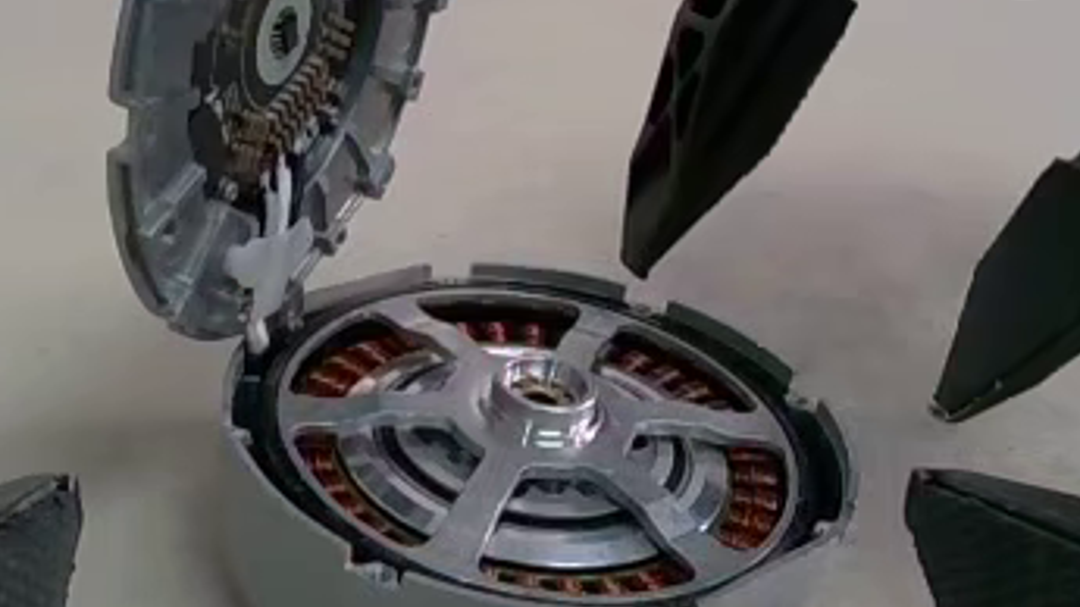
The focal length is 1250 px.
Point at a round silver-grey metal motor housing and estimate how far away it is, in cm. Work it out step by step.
Position in the image: (533, 508)
Edge pixels: (226, 508), (849, 508)
Size in pixels = 849 - 226 = 623 px
Actual size ~ 8.0 cm
Depth = focal length * actual size / size in pixels = 1250 * 8.0 / 623 = 16.1 cm
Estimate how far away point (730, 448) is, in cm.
17.2
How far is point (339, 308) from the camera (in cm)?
18.6
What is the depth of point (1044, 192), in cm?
20.8
